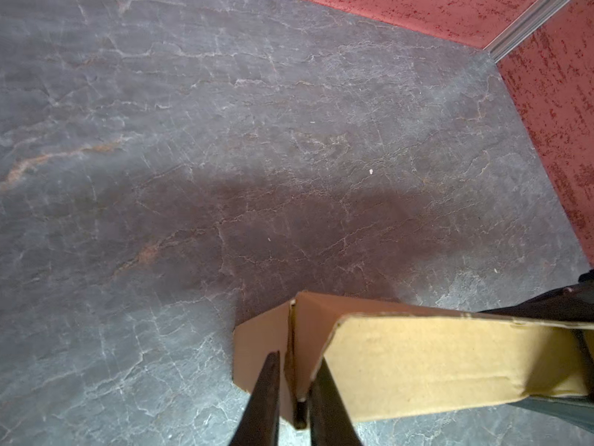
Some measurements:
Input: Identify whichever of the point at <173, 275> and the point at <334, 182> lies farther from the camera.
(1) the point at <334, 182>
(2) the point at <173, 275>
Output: (1)
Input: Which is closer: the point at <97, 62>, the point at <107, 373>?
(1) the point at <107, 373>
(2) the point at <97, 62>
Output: (1)
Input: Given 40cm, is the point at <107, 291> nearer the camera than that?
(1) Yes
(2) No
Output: (1)
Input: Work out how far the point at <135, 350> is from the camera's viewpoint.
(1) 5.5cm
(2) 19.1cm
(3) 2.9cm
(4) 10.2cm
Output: (2)
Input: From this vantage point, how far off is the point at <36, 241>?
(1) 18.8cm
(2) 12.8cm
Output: (1)
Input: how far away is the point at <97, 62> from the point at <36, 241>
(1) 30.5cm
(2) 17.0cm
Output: (2)
